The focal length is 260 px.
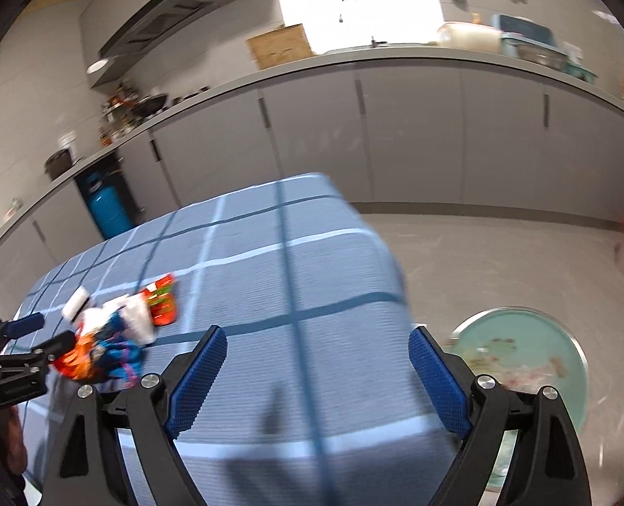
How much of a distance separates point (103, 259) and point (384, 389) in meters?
0.523

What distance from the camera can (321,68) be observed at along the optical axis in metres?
0.840

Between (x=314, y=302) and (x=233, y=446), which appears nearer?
(x=233, y=446)

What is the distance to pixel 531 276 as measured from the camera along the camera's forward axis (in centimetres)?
71.3

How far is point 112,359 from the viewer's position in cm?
16.6

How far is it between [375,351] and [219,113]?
50.53 inches

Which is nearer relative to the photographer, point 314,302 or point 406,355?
point 406,355

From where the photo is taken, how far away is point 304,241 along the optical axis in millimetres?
284

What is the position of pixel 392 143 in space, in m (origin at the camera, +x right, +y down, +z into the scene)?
(0.331, -0.459, 0.972)

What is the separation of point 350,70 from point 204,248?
915 millimetres

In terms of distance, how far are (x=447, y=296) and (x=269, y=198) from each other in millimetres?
672

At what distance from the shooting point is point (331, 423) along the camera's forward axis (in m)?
0.126

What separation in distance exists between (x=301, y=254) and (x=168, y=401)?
0.212m

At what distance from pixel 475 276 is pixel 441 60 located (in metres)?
0.834

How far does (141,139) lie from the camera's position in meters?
1.267

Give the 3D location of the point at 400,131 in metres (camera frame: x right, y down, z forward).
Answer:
(0.359, -0.501, 0.925)

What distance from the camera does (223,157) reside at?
48.54 inches

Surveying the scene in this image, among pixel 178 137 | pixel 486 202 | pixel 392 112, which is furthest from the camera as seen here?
pixel 178 137

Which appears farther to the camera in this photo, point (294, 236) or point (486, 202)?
point (486, 202)

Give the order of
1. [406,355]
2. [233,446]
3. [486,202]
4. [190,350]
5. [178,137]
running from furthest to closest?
[178,137], [486,202], [190,350], [406,355], [233,446]

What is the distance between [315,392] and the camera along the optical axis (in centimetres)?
14.6

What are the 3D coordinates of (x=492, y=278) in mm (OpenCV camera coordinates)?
(655, 87, 767)

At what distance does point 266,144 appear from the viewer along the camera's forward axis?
1.134 metres
